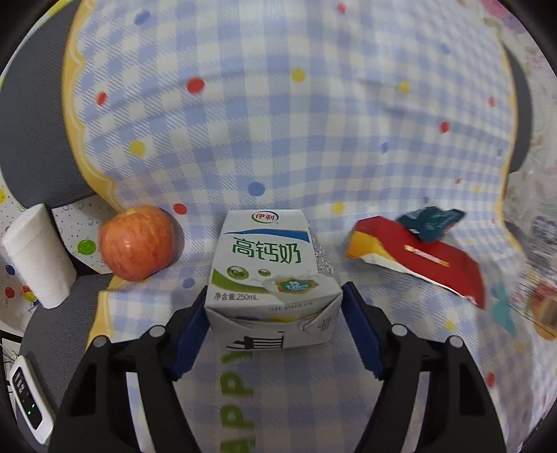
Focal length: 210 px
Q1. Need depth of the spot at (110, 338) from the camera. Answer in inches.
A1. 5.1 inches

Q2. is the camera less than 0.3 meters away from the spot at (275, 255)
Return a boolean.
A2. true

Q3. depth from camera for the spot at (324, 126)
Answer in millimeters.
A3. 152 millimeters

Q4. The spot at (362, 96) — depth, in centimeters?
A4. 14.2 centimeters

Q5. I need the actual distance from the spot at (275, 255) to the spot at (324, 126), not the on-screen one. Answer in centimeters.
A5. 10.7 centimeters

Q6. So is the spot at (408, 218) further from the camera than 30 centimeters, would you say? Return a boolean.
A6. false

